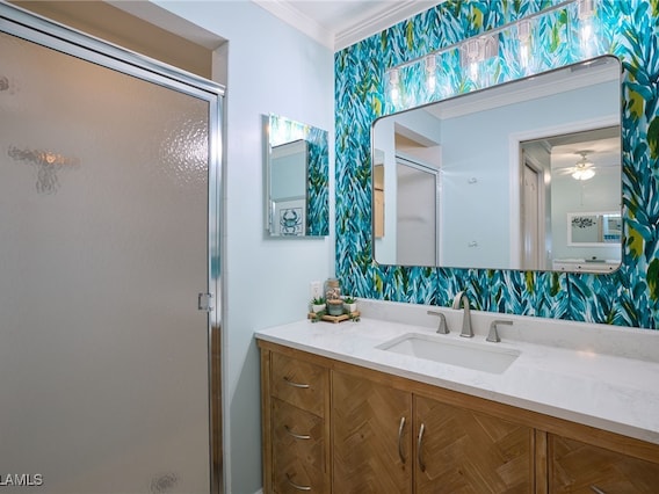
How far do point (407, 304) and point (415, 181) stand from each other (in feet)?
2.22

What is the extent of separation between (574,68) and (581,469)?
4.77 feet

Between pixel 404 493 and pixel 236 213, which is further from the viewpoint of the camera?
pixel 236 213

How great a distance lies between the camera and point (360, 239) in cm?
219

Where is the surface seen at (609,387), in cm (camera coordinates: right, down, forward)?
(86, 43, 109)

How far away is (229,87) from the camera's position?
5.65 ft

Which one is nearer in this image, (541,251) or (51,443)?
(51,443)

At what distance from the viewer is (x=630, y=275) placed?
1.35m

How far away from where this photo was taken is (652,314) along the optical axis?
1.31 metres

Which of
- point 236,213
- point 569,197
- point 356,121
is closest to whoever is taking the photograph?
point 569,197

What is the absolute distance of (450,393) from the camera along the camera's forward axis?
118 cm

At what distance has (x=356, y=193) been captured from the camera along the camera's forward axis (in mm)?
2199

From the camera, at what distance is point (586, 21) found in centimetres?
144

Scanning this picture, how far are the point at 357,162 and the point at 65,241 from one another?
1.52 metres

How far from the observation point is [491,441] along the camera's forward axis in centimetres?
110

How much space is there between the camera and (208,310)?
168 cm

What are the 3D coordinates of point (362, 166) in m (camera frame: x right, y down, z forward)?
(0.20, -0.49, 2.18)

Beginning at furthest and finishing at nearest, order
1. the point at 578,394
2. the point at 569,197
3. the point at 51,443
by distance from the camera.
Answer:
1. the point at 569,197
2. the point at 51,443
3. the point at 578,394

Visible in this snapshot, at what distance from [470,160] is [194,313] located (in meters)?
1.50

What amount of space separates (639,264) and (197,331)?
1821 millimetres

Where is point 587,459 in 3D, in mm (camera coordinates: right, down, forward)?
(689, 568, 950)

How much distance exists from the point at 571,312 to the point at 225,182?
163cm

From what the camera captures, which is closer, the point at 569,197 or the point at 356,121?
the point at 569,197
